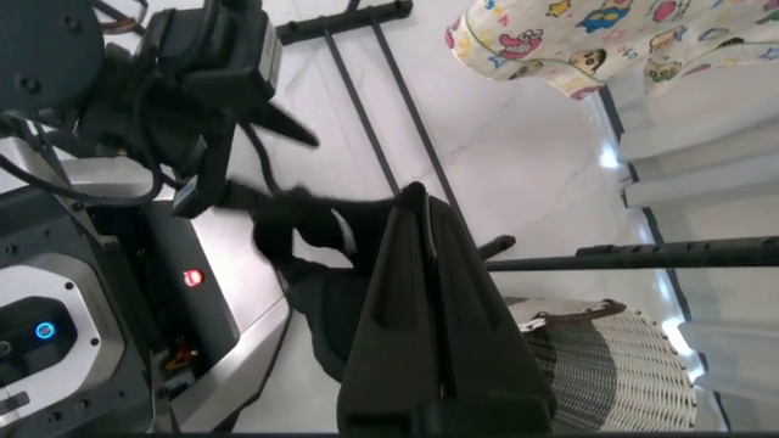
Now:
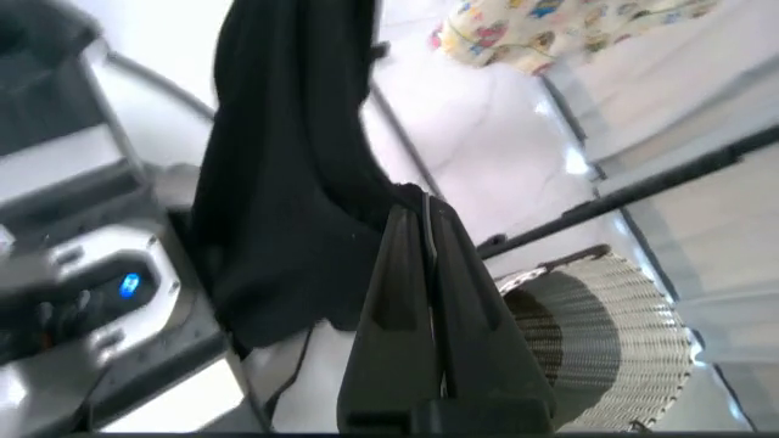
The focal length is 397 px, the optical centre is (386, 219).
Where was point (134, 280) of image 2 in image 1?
[47, 330]
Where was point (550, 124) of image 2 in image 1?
[585, 111]
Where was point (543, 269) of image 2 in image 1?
[543, 321]
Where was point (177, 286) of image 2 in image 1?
[96, 342]
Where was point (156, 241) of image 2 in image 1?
[73, 287]
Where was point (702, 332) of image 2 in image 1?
[708, 356]
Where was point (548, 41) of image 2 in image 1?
[596, 61]
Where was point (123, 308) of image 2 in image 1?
[33, 363]
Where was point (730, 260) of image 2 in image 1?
[759, 293]
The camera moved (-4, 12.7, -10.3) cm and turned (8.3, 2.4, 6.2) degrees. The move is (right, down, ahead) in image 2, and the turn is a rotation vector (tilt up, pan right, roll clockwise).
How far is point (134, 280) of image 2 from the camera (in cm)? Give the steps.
In image 1: (47, 330)
Lens distortion: small
With the camera's turn undone = (47, 330) rotated by (-8.3, -2.4, -6.2) degrees = (13, 443)
Shift in y = 443 − 280 = 163 px
Pixels from centre = 443 − 219 = 224 px
Depth = (focal length × move down − pixels from centre × move ahead) / shift = (397 × 12.7 − 224 × (-10.3)) / 163 = (5041.9 − (-2307.2)) / 163 = 7349.1 / 163 = 45.1 cm
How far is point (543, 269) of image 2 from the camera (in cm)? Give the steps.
In image 1: (543, 321)
Lens distortion: small
With the camera's turn undone = (543, 321) rotated by (-8.3, -2.4, -6.2) degrees = (544, 365)
Shift in y = 365 − 269 = 96 px
Pixels from centre = 365 − 219 = 146 px
Depth = (focal length × move down − pixels from centre × move ahead) / shift = (397 × 12.7 − 146 × (-10.3)) / 96 = (5041.9 − (-1503.8)) / 96 = 6545.7 / 96 = 68.2 cm
